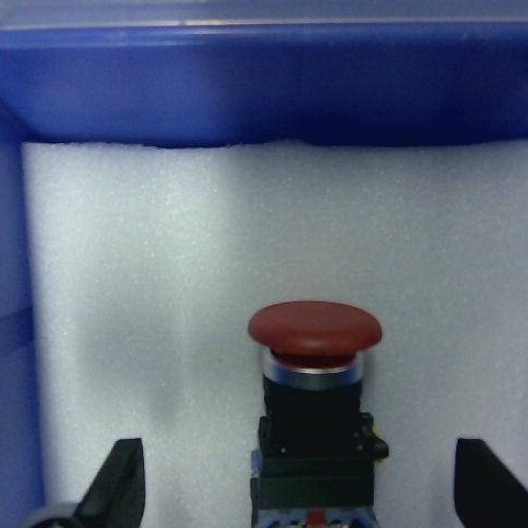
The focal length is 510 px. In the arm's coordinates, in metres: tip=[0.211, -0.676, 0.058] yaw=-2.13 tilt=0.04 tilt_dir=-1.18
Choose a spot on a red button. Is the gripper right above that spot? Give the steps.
Red button: at (316, 419)
Spot straight below the gripper: (304, 449)
Offset right in the image ~ 0.002 m
Offset up in the image ~ 0.015 m
Image right, in the arm's axes = (cos(yaw), sin(yaw)) = (cos(-2.13), sin(-2.13)) = (-0.531, -0.848)
Image up, in the arm's axes = (-sin(yaw), cos(yaw)) = (0.848, -0.531)
Move = offset right * image right + offset up * image up = 0.002 * (-0.531, -0.848) + 0.015 * (0.848, -0.531) = (0.012, -0.010) m
New position = tip + move = (0.211, -0.676) + (0.012, -0.010) = (0.223, -0.686) m
Distance to move = sqrt(0.012**2 + (-0.010)**2) = 0.016 m
Lined up (within 0.02 m)? 0.016 < 0.02, so yes
